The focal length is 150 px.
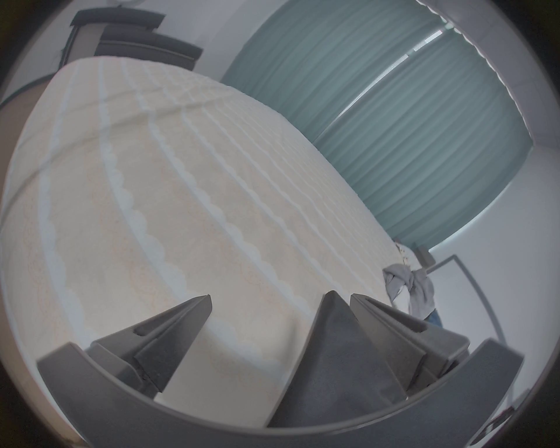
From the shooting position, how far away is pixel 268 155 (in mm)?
352

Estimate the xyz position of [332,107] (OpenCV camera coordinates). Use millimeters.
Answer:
(516, -1125, 1187)

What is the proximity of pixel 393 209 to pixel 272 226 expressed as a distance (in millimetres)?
1601

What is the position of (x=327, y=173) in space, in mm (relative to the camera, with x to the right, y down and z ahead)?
(249, -261, 733)

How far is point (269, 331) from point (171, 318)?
0.316 ft

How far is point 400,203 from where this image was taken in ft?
4.092

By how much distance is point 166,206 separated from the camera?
0.407 ft

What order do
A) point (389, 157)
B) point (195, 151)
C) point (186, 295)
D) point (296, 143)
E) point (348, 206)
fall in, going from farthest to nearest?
1. point (389, 157)
2. point (296, 143)
3. point (348, 206)
4. point (195, 151)
5. point (186, 295)

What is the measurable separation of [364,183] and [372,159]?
250 mm

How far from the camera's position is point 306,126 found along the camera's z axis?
4.507ft

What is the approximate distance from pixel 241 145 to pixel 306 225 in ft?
0.702

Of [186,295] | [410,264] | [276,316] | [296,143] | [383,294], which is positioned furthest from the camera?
[410,264]

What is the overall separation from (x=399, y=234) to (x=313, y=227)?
64.47 inches

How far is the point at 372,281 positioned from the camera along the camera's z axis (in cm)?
33.8

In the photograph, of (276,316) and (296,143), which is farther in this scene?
(296,143)

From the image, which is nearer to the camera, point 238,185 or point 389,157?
point 238,185

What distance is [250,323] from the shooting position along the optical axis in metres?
0.116

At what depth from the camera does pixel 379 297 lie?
0.319m

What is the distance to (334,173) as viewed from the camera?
3.038 ft

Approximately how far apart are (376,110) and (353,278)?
156.3 cm

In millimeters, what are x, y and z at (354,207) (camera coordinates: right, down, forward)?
(369, -83, 694)

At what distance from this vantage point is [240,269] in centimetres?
14.3

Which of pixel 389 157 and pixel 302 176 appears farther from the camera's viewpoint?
pixel 389 157
